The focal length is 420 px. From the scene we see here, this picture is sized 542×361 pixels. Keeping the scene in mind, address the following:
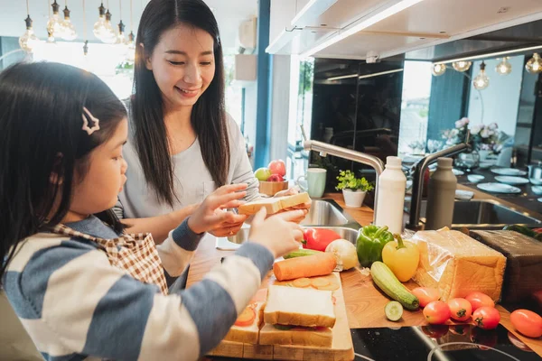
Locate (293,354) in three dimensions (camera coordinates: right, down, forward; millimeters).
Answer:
(46, 358, 871)

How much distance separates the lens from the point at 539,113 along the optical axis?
191 cm

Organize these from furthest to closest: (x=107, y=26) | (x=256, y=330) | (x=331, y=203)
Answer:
(x=107, y=26) > (x=331, y=203) > (x=256, y=330)

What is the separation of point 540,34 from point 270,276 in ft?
3.93

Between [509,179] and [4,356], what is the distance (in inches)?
86.0

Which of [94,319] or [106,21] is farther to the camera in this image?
[106,21]

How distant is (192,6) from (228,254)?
0.81m

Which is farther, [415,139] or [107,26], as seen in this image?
[107,26]

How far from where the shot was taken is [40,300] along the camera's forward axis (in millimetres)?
594

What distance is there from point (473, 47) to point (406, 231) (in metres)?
0.80

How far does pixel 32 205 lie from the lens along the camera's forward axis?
0.65 m

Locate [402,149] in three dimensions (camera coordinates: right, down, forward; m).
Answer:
(0.78, -0.19, 2.51)

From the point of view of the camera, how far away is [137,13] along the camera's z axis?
235 inches

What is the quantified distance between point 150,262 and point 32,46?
128 inches

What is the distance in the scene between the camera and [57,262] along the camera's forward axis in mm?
607

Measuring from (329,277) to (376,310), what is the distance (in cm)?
15

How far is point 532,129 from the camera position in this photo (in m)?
1.97

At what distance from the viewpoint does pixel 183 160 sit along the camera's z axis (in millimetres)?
1387

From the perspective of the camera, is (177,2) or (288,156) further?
(288,156)

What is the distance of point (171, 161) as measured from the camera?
1.36 meters

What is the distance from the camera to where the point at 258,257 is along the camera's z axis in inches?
28.2

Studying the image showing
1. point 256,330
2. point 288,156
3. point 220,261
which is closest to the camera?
point 256,330

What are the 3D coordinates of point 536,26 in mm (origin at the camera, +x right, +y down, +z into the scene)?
(831, -483, 1325)
